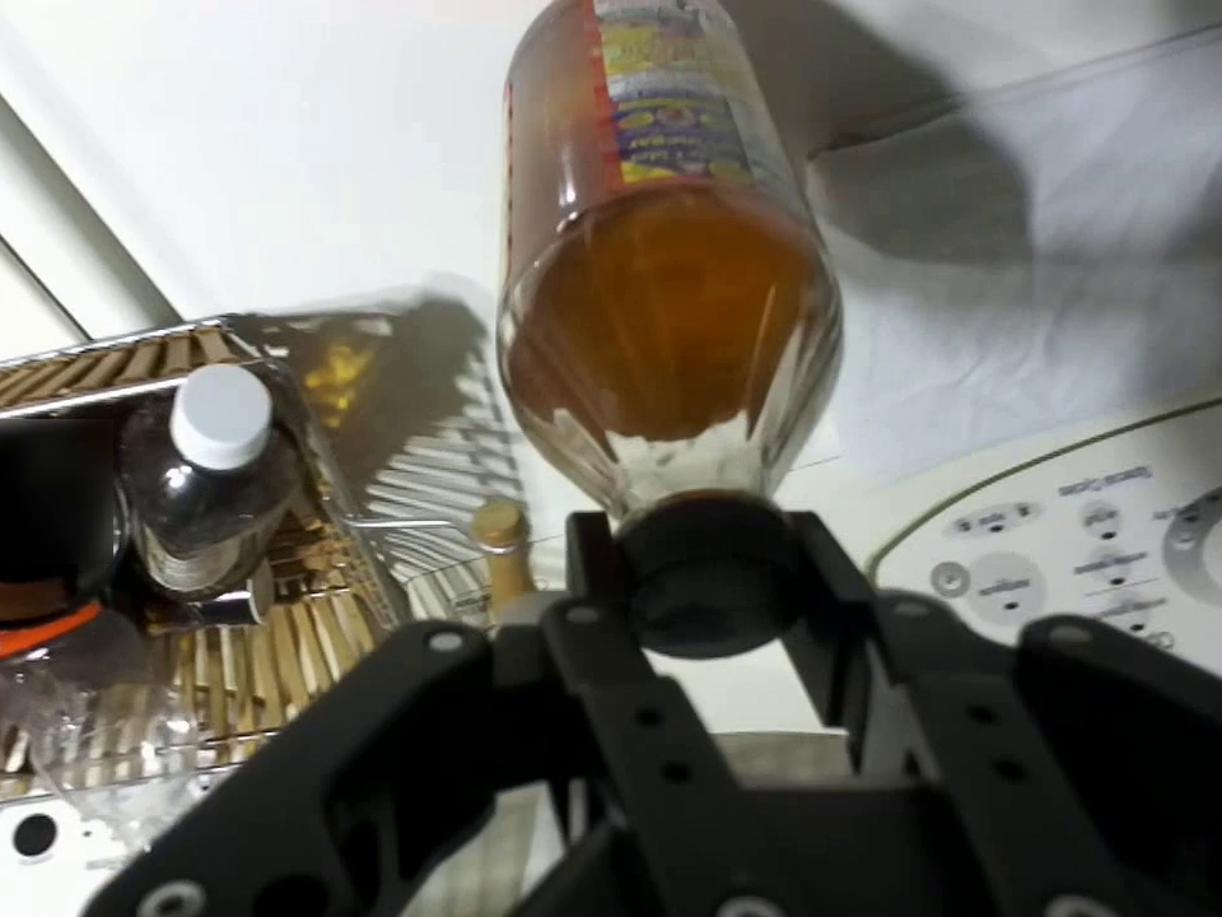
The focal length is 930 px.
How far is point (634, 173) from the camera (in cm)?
17.4
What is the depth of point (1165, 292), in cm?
40.7
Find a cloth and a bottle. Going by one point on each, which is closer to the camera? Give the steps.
Cloth: at (1029, 212), depth ≈ 37.3 cm
Bottle: at (667, 333), depth ≈ 16.6 cm
Compare the depths: 16.6 < 37.3
Closer: bottle
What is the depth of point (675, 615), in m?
0.15
